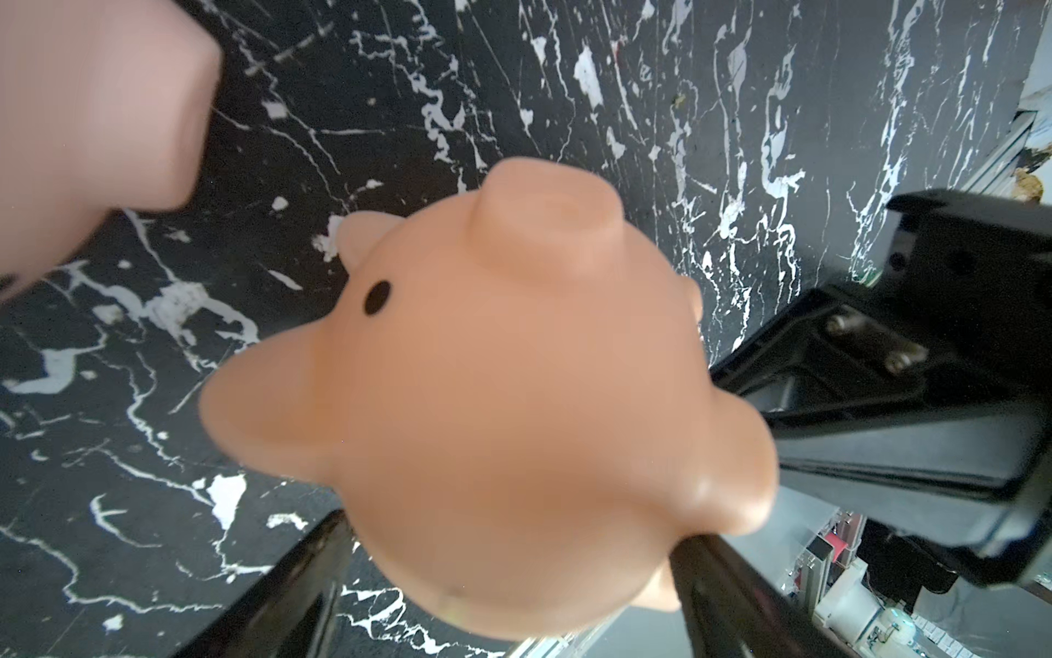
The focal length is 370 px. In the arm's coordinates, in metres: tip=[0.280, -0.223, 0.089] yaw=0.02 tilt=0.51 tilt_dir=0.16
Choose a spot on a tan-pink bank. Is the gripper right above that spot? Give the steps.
Tan-pink bank: at (107, 67)
Where the gripper would land: (514, 530)
Error right in the image ≈ -0.051 m
Error up in the image ≈ 0.093 m
Image right, in the arm's axes = (cos(yaw), sin(yaw)) = (cos(0.02), sin(0.02)) = (1.000, 0.020)
Image up, in the arm's axes = (-sin(yaw), cos(yaw)) = (-0.020, 1.000)
Move = error right × image right + error up × image up = -0.051 × (1.000, 0.020) + 0.093 × (-0.020, 1.000) = (-0.053, 0.092) m
Target = tip + move = (0.280, -0.223) + (-0.053, 0.092) = (0.227, -0.131) m
Length of the move = √((-0.053)² + 0.092²) = 0.106 m
Lined up (within 0.02 m)? 0.106 ≥ 0.02, so no
